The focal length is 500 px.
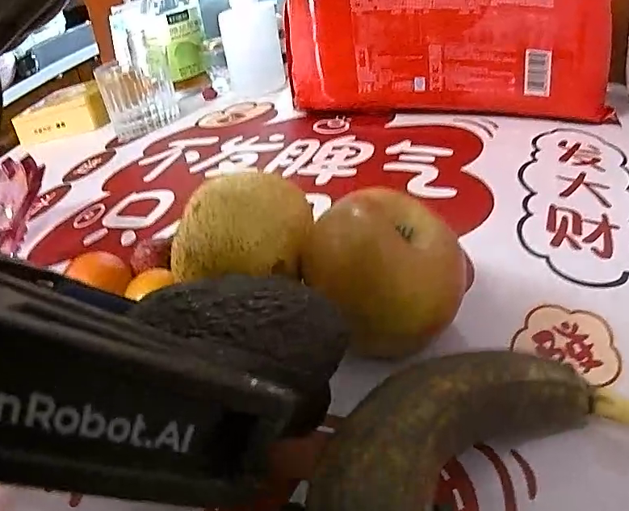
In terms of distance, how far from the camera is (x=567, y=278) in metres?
0.229

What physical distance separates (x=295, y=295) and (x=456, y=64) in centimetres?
33.2

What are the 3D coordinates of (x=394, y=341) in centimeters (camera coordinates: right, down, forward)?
(3.0, 3.2, 18.0)

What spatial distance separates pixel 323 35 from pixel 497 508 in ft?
1.282

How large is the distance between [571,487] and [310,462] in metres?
0.095

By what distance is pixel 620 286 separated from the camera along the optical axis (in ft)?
0.722

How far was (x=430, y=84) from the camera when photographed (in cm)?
40.9

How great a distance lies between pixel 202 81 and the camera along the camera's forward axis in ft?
2.032

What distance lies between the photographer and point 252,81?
54.4cm

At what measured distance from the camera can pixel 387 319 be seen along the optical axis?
17.5cm

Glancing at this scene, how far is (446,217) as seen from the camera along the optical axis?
0.286 m

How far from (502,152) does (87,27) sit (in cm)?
177.4

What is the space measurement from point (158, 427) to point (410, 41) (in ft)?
1.323

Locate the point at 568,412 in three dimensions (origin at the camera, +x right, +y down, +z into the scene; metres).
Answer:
(0.089, 0.052, 0.151)

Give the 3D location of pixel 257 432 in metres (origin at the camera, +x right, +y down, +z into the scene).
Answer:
(-0.009, 0.026, 0.070)

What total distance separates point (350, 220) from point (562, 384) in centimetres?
9.8

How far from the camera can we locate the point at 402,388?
5.09 inches

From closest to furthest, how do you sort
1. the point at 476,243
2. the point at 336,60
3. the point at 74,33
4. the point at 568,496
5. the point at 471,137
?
the point at 568,496, the point at 476,243, the point at 471,137, the point at 336,60, the point at 74,33

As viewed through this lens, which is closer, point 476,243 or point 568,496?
point 568,496

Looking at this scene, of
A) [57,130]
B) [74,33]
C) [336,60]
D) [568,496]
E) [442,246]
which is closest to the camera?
[568,496]

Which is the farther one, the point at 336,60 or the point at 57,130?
the point at 57,130

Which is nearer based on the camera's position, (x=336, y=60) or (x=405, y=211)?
(x=405, y=211)

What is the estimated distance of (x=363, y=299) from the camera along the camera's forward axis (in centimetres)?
17.6
